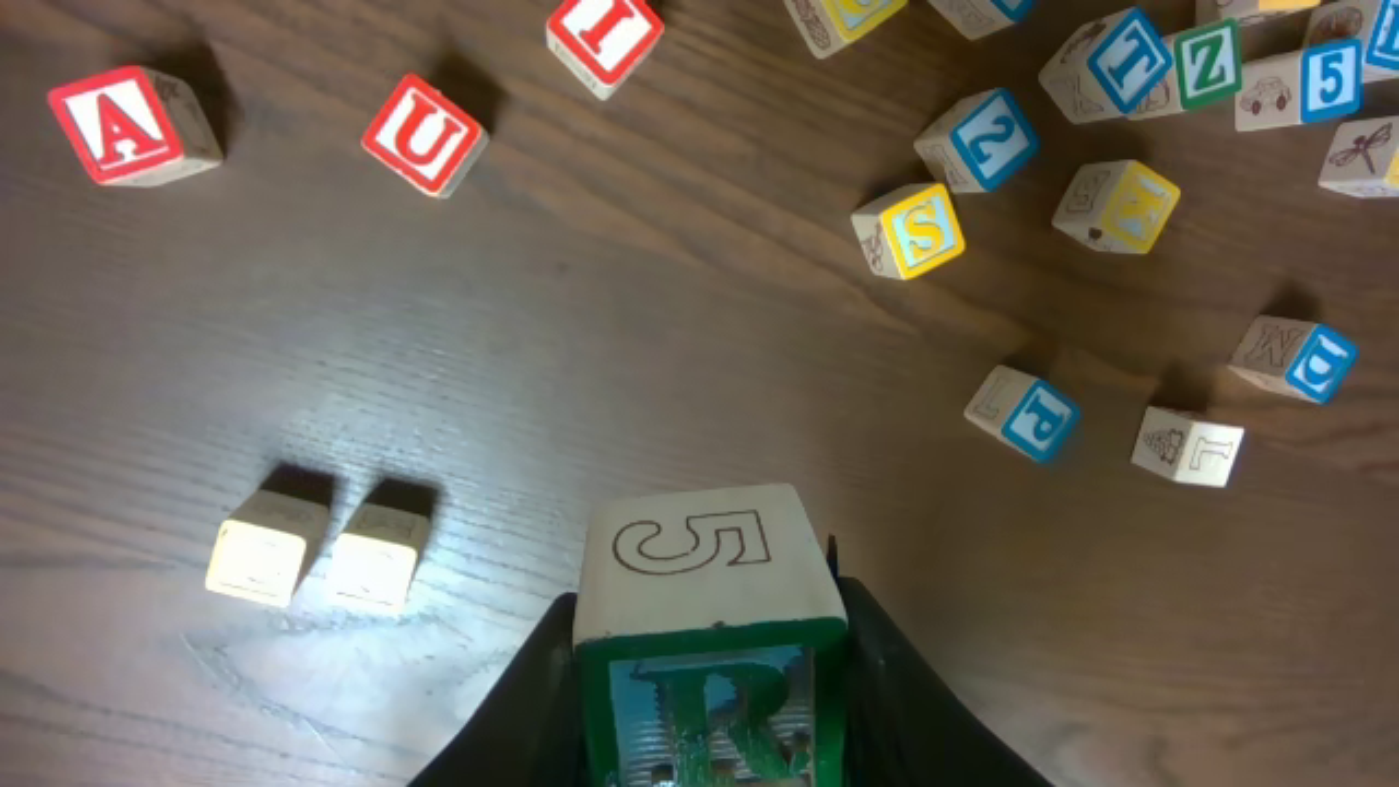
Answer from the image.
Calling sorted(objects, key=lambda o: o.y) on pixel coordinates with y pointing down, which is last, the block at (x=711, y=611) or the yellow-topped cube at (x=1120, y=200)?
the block

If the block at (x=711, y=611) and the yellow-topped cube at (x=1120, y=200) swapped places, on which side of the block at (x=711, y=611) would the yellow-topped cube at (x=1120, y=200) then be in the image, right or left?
left

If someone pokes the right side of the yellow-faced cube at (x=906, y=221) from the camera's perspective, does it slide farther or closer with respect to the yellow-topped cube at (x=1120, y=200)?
farther

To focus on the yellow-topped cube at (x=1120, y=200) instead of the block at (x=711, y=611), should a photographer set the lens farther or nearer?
farther

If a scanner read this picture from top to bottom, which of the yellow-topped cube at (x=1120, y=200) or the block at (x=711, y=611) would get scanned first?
the yellow-topped cube

